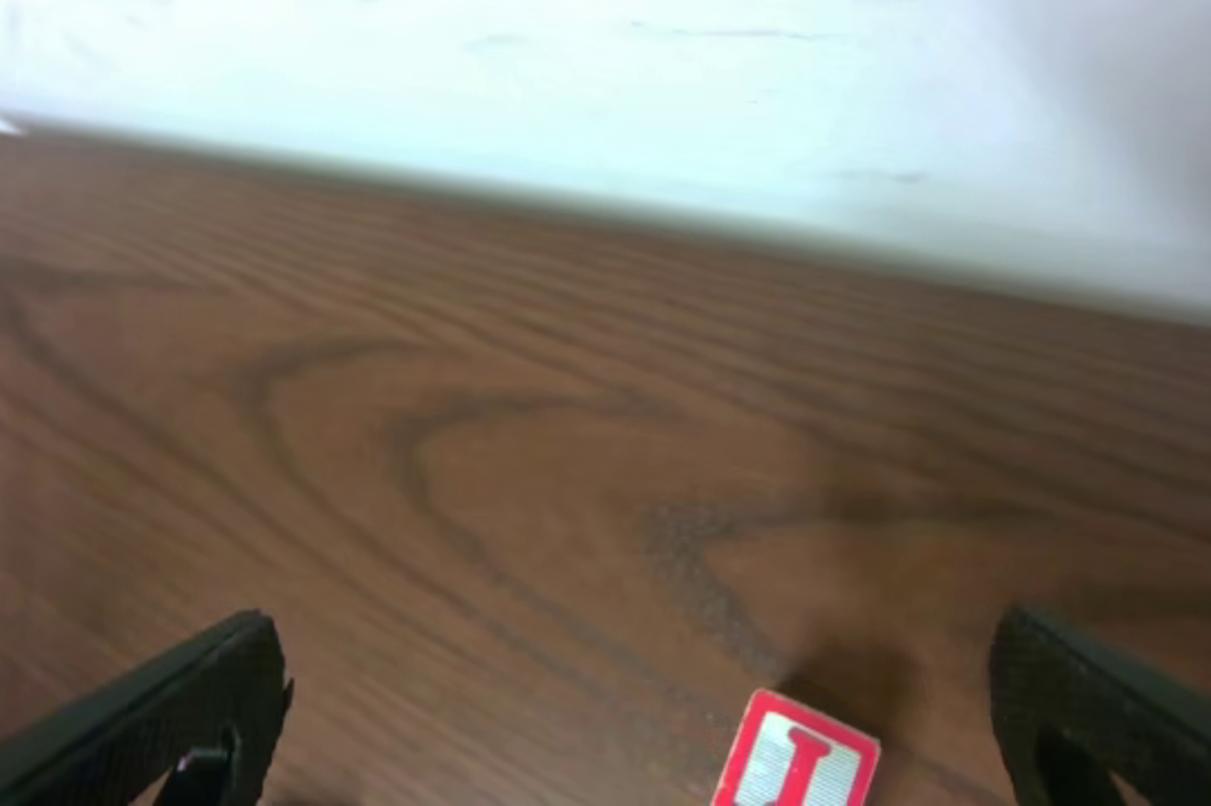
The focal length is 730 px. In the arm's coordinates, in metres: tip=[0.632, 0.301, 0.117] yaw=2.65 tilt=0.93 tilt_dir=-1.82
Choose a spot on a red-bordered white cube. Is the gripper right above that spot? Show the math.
Red-bordered white cube: at (803, 759)
Going straight down, the gripper lands at: (742, 708)
Error right in the picture ≈ 0.013 m
Error up in the picture ≈ -0.011 m
Picture right, in the arm's axes = (cos(yaw), sin(yaw)) = (cos(2.65), sin(2.65)) = (-0.882, 0.472)
Picture up, in the arm's axes = (-sin(yaw), cos(yaw)) = (-0.472, -0.882)
Move = error right · picture right + error up · picture up = 0.013 · (-0.882, 0.472) + (-0.011) · (-0.472, -0.882) = (-0.006, 0.016) m
Goal = tip + move = (0.632, 0.301) + (-0.006, 0.016) = (0.626, 0.317) m
Distance to move = √((-0.006)² + 0.016²) = 0.017 m
Lined up (within 0.02 m)? 0.017 < 0.02, so yes
